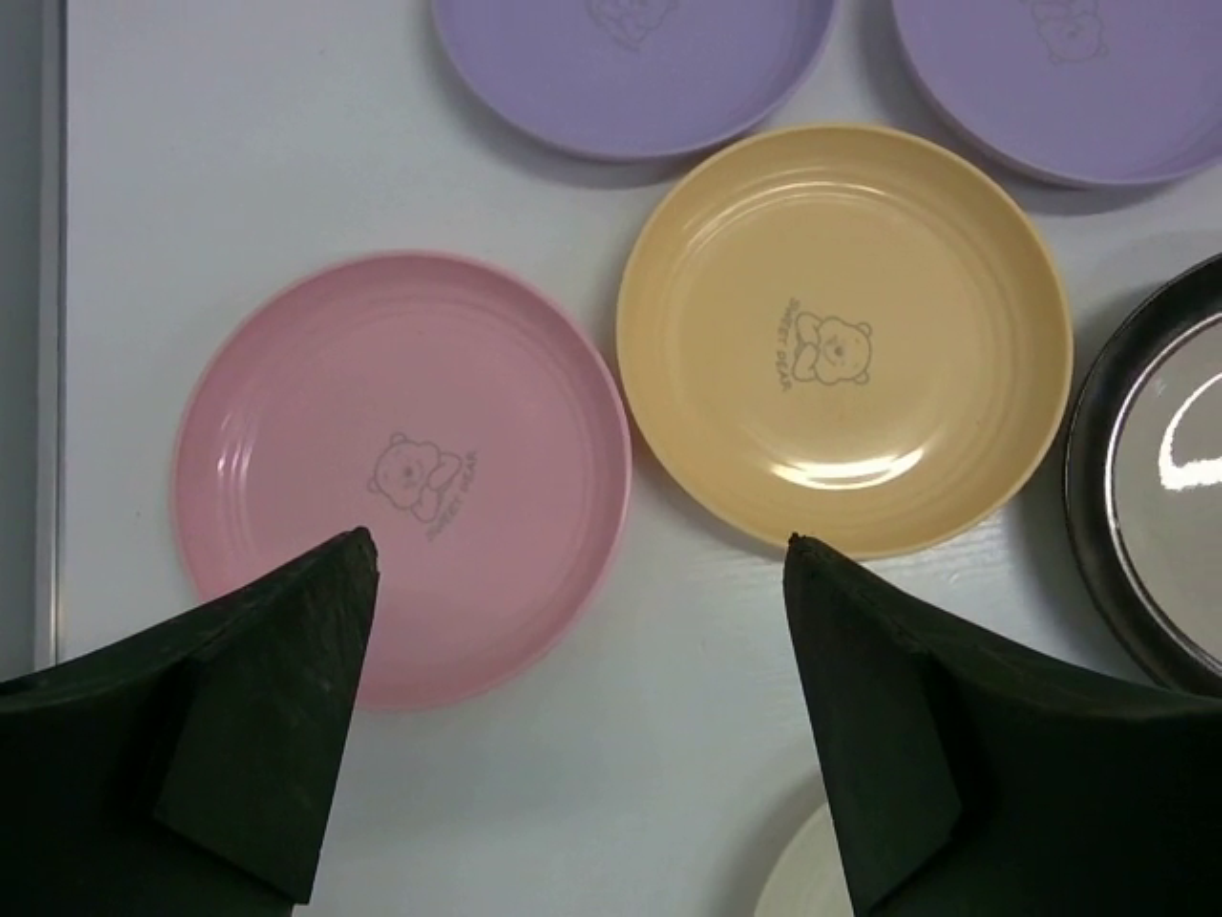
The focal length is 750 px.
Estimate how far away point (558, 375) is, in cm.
34.2
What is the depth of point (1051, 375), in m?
0.327
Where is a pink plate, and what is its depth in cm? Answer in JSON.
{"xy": [409, 396], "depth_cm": 34.7}
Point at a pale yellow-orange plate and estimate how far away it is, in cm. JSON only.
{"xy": [846, 333], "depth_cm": 34.9}
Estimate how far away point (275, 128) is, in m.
0.375
